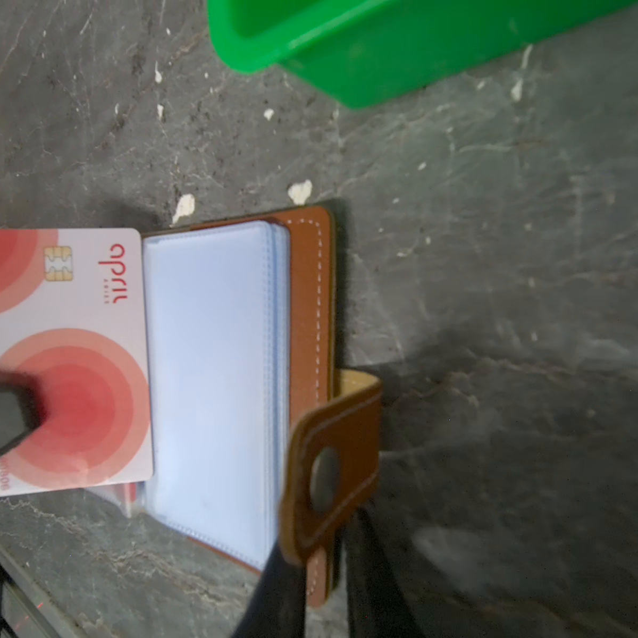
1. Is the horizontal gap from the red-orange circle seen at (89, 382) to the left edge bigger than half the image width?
No
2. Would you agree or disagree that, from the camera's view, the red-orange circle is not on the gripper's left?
Disagree
